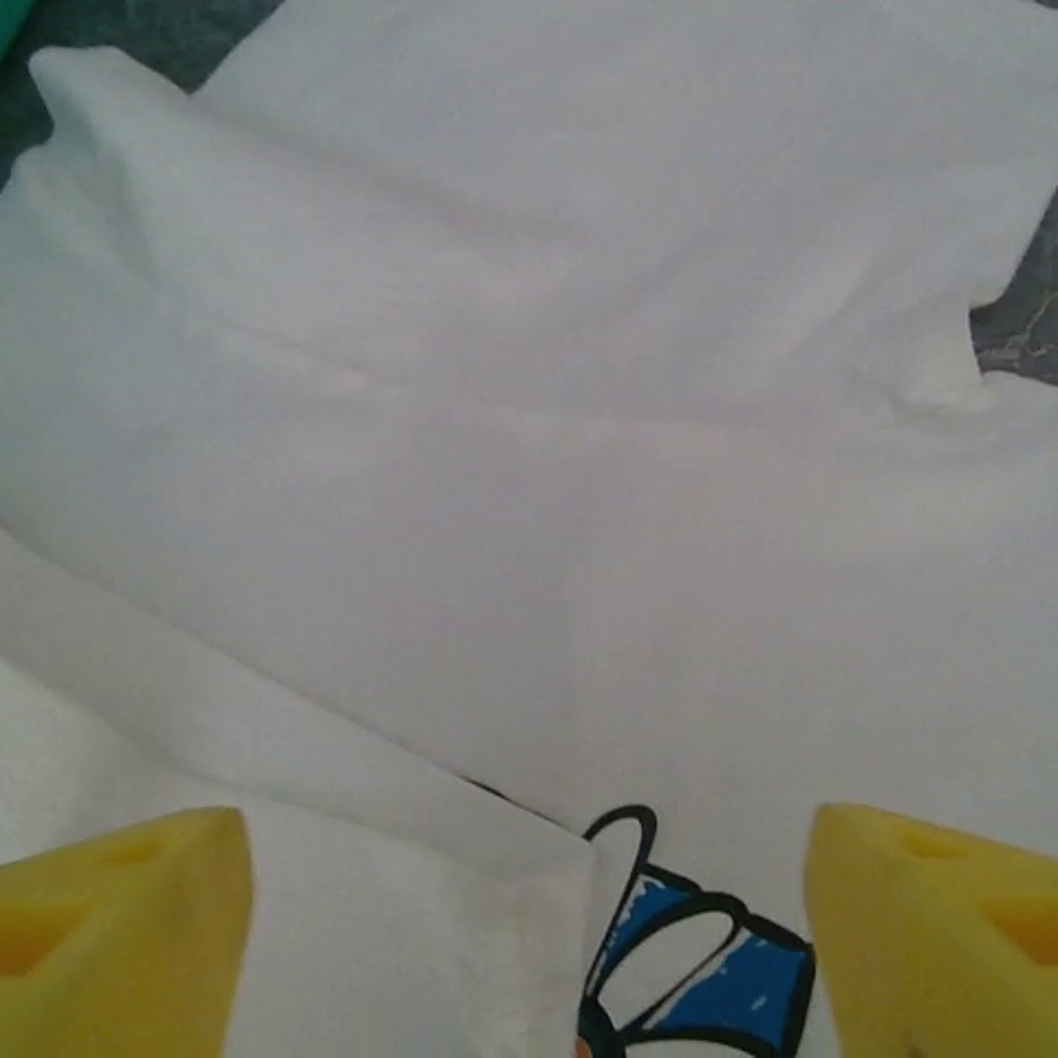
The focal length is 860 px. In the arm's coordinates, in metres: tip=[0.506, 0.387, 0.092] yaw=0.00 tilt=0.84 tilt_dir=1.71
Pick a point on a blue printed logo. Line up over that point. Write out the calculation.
Blue printed logo: at (682, 979)
Going straight down, the gripper lands at: (583, 852)
Error right in the image ≈ 0.016 m
Error up in the image ≈ -0.021 m
Image right, in the arm's axes = (cos(yaw), sin(yaw)) = (cos(0.00), sin(0.00)) = (1.000, 0.000)
Image up, in the arm's axes = (-sin(yaw), cos(yaw)) = (0.000, 1.000)
Move = error right × image right + error up × image up = 0.016 × (1.000, 0.000) + (-0.021) × (0.000, 1.000) = (0.016, -0.021) m
Target = tip + move = (0.506, 0.387) + (0.016, -0.021) = (0.522, 0.366) m
Length of the move = √(0.016² + (-0.021)²) = 0.026 m
Lined up before moving (within 0.02 m)? 0.026 ≥ 0.02, so no
